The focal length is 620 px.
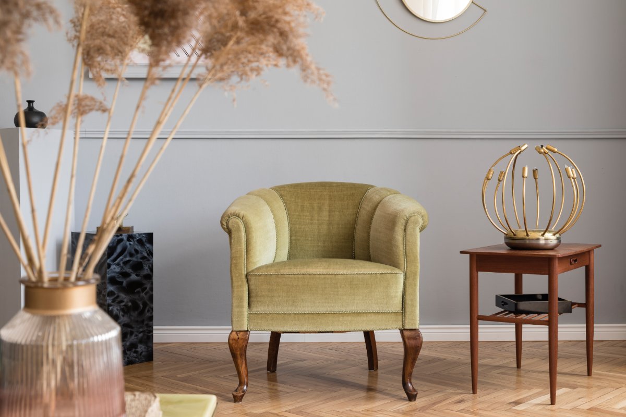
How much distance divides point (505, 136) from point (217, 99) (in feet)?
4.75

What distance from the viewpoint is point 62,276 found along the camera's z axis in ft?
2.75

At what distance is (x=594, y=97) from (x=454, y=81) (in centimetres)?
70

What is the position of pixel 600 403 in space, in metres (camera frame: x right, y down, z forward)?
(0.98, 0.66, 2.12)

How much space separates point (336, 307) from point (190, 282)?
122 cm

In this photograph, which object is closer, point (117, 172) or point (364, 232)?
point (117, 172)

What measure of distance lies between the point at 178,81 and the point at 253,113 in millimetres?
2315

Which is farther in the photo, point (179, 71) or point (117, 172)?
point (179, 71)

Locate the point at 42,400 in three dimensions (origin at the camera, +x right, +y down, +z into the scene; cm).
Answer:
(-33, 23, 76)

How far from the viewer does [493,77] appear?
3.12 metres

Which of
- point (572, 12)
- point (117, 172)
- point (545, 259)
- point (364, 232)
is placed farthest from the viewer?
point (572, 12)

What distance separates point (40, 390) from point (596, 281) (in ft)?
9.78

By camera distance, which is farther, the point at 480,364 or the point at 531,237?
the point at 480,364

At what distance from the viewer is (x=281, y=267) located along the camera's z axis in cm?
218

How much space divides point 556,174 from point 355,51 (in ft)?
3.88

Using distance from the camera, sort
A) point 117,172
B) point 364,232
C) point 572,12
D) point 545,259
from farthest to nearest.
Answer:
point 572,12 > point 364,232 > point 545,259 > point 117,172

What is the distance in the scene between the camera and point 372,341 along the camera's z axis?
2.52m

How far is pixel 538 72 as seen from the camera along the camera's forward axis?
3119 mm

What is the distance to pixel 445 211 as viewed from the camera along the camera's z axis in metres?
3.15

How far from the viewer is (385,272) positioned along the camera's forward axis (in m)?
2.17

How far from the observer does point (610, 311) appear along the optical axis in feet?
10.3

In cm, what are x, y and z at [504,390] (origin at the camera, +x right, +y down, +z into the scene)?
(70, 67, 229)

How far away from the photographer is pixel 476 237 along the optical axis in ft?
10.3
